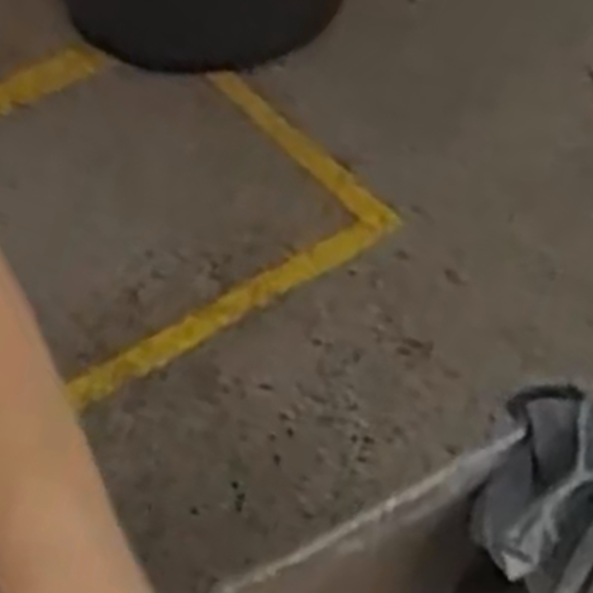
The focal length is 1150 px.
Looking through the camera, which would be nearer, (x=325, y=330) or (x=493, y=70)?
(x=325, y=330)

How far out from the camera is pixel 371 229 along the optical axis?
1555 mm

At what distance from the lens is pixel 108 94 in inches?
70.77

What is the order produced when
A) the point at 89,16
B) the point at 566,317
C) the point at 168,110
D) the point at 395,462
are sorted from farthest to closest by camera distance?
the point at 89,16 → the point at 168,110 → the point at 566,317 → the point at 395,462

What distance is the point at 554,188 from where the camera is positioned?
1718mm

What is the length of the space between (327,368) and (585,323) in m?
0.38

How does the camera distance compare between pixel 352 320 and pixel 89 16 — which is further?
pixel 89 16

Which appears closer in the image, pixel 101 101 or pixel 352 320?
pixel 352 320

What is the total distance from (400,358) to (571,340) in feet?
0.87

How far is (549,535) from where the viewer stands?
36.90 inches

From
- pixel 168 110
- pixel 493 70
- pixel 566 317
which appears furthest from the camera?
pixel 493 70

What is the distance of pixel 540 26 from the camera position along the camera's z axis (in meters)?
2.02

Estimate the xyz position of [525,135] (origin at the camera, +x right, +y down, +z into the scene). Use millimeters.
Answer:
(362, -252, 1858)

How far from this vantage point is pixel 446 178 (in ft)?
5.89

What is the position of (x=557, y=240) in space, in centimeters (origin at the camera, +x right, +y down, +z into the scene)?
(37.1, -7.9, 166.0)

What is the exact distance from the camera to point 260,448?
56.66 inches

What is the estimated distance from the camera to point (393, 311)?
1501 mm

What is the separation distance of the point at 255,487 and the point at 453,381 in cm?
28.1

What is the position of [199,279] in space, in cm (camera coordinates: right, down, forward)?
(-15.0, -2.6, 177.3)

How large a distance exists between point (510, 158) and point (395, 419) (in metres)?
0.56

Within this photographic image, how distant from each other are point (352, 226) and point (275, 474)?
14.03 inches

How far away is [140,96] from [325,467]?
2.280 feet

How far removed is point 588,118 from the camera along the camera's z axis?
182.2 cm
